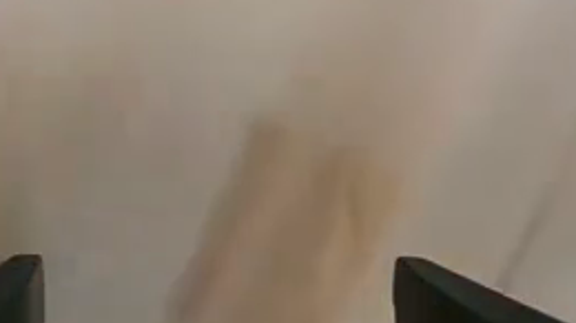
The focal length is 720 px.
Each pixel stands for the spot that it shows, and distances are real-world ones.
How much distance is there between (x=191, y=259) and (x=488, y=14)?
0.076 meters

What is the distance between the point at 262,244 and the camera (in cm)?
13.4

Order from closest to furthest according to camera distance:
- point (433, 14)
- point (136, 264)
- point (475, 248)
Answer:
point (136, 264), point (433, 14), point (475, 248)

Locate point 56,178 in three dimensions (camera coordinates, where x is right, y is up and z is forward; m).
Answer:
(-0.035, -0.003, 0.105)

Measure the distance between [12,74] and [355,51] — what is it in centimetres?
6.3

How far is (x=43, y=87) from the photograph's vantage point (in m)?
0.100

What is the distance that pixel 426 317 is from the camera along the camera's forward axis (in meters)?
0.099

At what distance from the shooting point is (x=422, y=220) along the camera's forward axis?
159mm

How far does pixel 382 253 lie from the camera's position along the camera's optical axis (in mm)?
155

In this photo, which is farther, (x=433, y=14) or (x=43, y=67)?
(x=433, y=14)

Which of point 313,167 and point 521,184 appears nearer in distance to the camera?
point 313,167

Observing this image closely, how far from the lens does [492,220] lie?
0.173 metres

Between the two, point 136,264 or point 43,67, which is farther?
point 136,264

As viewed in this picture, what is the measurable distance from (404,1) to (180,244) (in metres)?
0.060

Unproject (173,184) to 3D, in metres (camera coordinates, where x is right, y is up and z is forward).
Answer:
(-0.019, -0.004, 0.119)

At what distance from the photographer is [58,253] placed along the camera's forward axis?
0.359ft

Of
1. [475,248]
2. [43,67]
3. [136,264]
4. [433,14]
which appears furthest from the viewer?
[475,248]

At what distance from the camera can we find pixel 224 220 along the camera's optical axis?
0.127 meters

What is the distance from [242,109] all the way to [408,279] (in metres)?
0.039

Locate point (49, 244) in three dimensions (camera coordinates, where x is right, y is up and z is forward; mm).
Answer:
(-37, -13, 108)

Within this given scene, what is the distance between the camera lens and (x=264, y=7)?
11.8cm

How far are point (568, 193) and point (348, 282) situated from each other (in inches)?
2.64

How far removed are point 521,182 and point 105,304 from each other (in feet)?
0.336
